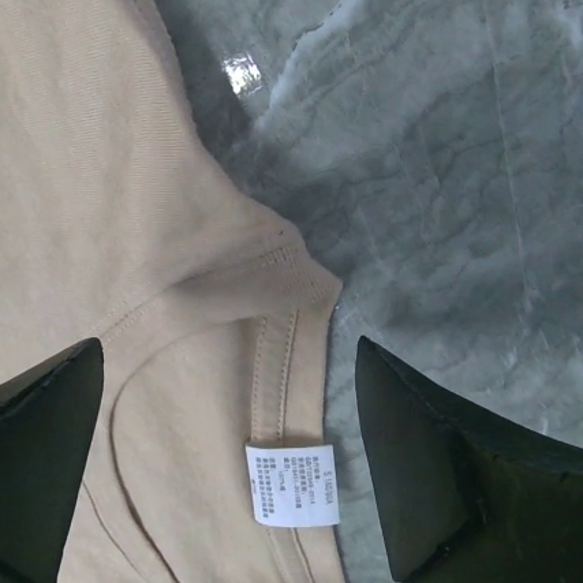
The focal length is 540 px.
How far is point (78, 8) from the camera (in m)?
0.14
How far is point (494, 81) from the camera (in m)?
0.12
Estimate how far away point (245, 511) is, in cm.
21.1
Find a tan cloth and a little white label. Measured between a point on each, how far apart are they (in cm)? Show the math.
Tan cloth: pixel (14, 198), depth ≈ 17.7 cm
Little white label: pixel (294, 485), depth ≈ 18.6 cm
Gap in the image plane ≈ 13.5 cm
Depth gap = 18.6 − 17.7 = 0.9 cm
Distance = √(gap in the image plane² + depth gap²) = √(13.5² + 0.9²) = 13.5 cm
